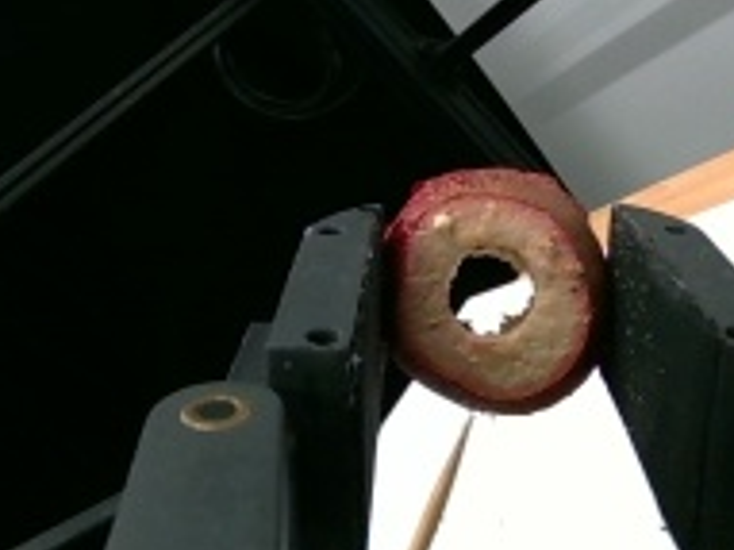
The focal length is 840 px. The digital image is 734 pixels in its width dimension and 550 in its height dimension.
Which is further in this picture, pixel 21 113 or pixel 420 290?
pixel 21 113

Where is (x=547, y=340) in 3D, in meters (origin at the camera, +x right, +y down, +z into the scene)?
(0.023, 0.008, 0.104)

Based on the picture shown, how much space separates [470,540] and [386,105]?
1.22 m

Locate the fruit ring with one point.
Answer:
[497,290]

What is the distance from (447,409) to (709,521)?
422mm

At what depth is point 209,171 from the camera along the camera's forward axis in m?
1.37

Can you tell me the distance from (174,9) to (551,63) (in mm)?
691

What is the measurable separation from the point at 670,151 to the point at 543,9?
35.9cm

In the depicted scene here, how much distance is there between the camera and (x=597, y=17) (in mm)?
1455

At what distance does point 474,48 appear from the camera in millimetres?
1367

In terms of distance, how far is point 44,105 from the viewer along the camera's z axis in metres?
1.25

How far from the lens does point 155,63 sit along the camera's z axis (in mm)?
1332

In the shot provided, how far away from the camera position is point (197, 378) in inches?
51.19

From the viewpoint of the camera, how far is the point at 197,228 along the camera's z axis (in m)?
1.35

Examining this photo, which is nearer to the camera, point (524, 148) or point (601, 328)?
point (601, 328)

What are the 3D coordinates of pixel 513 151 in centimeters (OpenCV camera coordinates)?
(26.6, -22.3, 148.6)

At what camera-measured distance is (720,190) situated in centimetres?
45.7

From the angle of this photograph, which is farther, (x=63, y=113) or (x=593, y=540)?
(x=63, y=113)
